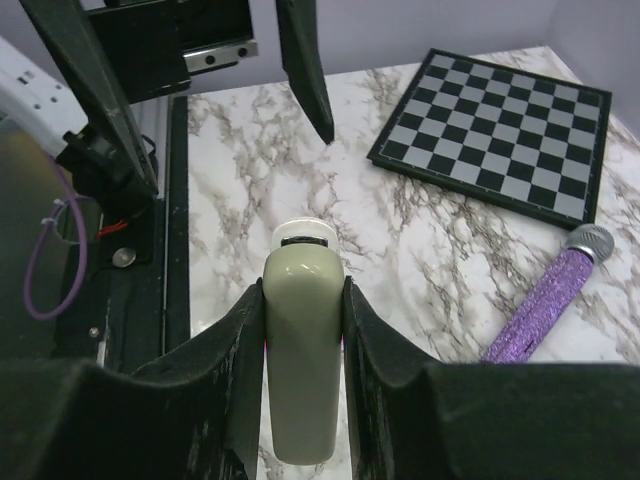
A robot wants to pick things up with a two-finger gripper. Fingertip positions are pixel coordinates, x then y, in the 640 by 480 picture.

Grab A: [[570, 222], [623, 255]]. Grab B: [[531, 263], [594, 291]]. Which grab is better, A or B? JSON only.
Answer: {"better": "B", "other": "slips"}

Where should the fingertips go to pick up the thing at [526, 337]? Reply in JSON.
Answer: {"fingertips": [[521, 285], [570, 317]]}

